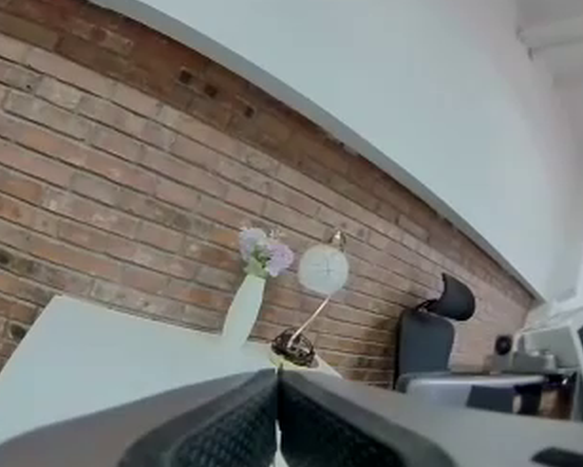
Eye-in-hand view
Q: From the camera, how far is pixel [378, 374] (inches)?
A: 47.7 inches
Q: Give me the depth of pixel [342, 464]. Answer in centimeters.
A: 6.7 centimeters
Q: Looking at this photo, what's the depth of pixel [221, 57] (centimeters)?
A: 62.3 centimeters
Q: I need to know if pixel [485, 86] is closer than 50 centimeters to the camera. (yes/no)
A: no
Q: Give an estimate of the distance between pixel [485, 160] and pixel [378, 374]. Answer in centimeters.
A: 110.7 centimeters
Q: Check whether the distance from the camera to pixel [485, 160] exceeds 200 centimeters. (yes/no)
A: no
